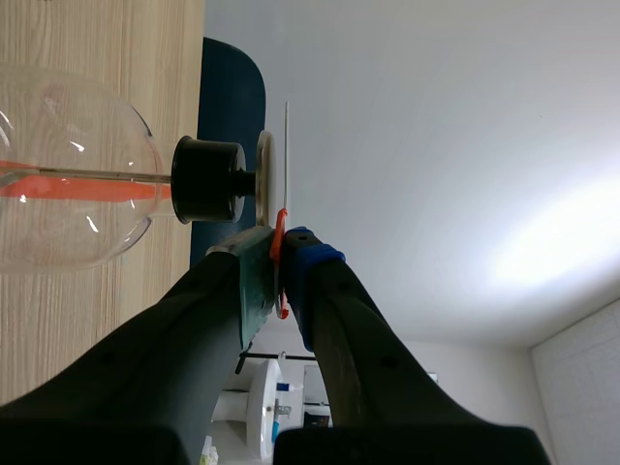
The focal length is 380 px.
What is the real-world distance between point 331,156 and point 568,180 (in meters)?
0.777

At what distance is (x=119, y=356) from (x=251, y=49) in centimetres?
100.7

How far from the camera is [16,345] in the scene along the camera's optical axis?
0.233m

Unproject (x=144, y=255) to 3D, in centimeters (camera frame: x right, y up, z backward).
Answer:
(-18.1, -2.7, -40.0)

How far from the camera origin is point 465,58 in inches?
36.39

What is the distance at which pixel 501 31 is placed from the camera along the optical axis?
34.07 inches

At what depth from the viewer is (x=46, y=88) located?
149 millimetres

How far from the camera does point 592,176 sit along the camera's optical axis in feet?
3.933

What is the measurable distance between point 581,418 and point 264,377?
1.697m

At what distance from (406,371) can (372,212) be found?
137.9 cm

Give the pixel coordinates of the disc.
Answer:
(288, 145)

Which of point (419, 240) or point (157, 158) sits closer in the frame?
point (157, 158)

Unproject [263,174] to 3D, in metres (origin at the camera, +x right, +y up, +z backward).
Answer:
(-0.021, 0.022, -0.152)

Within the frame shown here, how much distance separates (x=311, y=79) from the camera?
39.43 inches

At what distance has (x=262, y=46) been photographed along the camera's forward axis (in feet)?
3.069

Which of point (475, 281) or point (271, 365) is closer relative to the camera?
point (475, 281)

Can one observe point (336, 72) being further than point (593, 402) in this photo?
No

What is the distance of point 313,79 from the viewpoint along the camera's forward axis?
1001 millimetres
